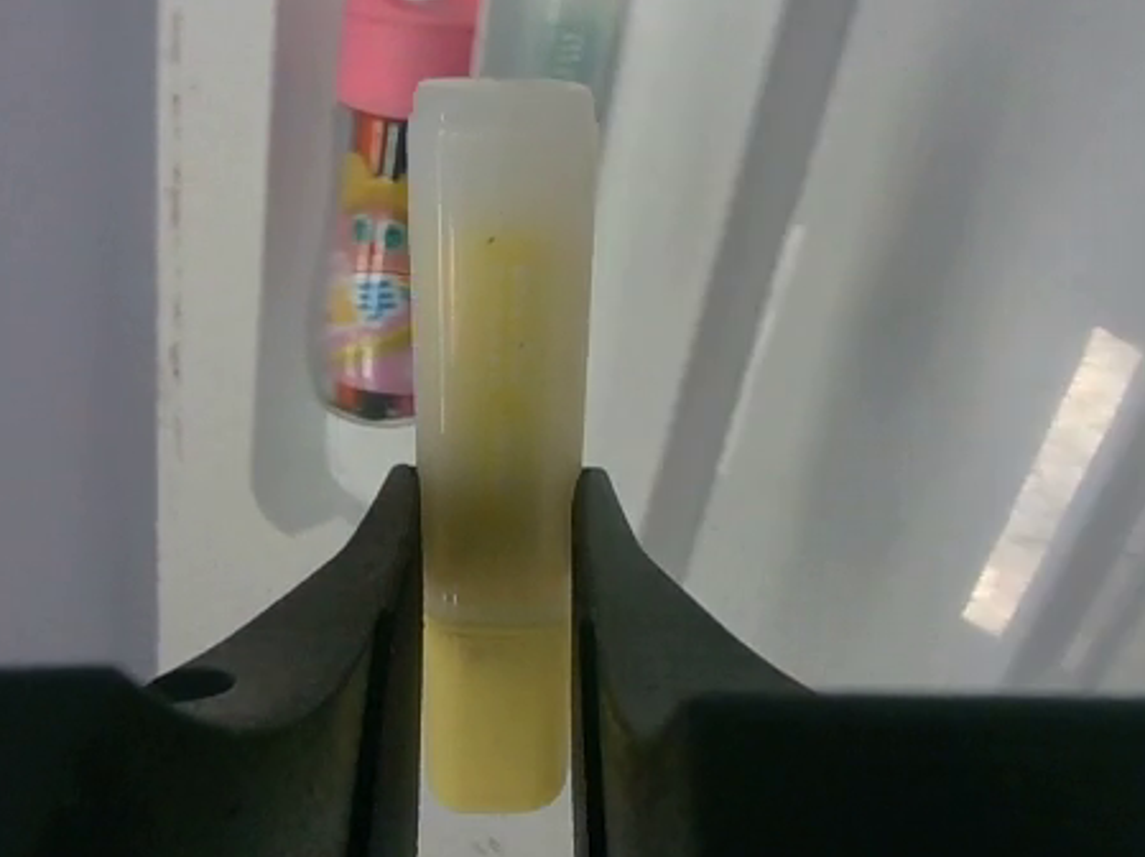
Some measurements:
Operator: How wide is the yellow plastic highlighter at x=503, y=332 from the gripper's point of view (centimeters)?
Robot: ~2.3 centimeters.
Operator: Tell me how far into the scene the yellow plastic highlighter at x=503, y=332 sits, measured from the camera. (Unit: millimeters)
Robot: ~135 millimeters.
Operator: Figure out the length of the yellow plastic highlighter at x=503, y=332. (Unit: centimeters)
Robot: ~10.9 centimeters.
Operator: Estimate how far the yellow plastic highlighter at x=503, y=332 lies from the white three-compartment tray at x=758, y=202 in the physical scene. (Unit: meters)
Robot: ~0.119 meters.
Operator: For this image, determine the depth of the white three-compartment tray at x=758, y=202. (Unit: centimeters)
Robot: ~23.6 centimeters.
